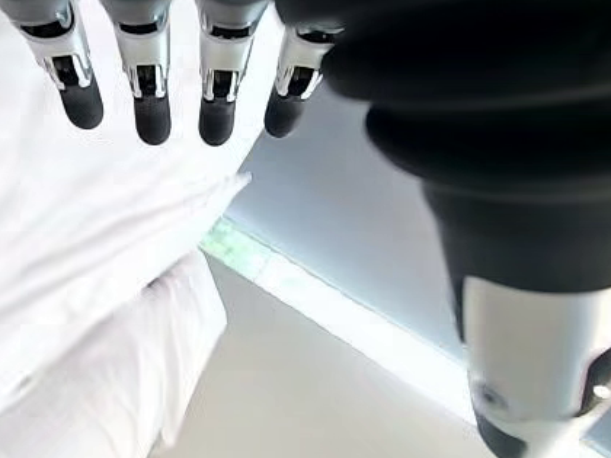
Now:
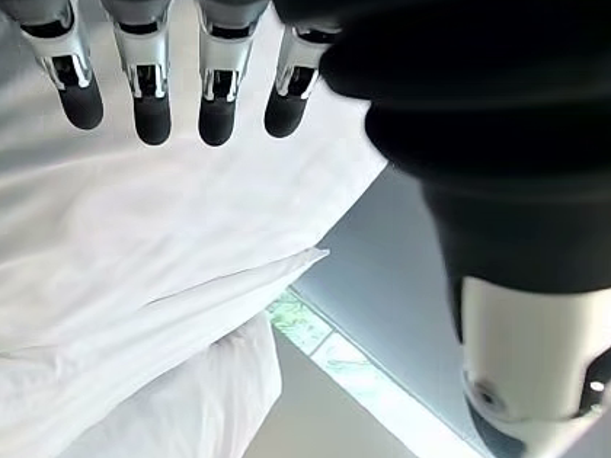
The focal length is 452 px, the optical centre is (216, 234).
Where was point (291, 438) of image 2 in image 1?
[242, 362]
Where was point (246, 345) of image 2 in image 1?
[182, 284]
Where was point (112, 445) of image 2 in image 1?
[41, 417]
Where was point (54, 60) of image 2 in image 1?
on the gripper
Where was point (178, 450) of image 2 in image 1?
[118, 403]
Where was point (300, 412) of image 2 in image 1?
[247, 336]
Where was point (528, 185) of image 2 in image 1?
on the gripper
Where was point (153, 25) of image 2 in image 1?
on the gripper
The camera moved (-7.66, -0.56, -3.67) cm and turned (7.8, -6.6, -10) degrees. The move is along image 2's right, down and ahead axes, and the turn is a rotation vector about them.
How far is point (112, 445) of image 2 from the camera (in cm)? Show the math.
Match in image 1: (41, 417)
Lens distortion: small
Without the rotation = (41, 417) rotated by (-7.8, 6.6, 10) degrees = (55, 453)
Disparity in x = 55 − 112 = -57 px
Pixels from centre = 55 − 216 = -161 px
Depth = (focal length × move right − pixels from centre × move ahead) ÷ disparity = (452 × (-7.66) − (-161) × (-3.67)) ÷ (-57) = (-3462.32 − 590.87) ÷ (-57) = -4053.19 ÷ (-57) = 71.1 cm
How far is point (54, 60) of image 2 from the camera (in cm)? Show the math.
Match in image 1: it moves with the camera, so can't triangulate
Estimated depth ≈ 12.8 cm
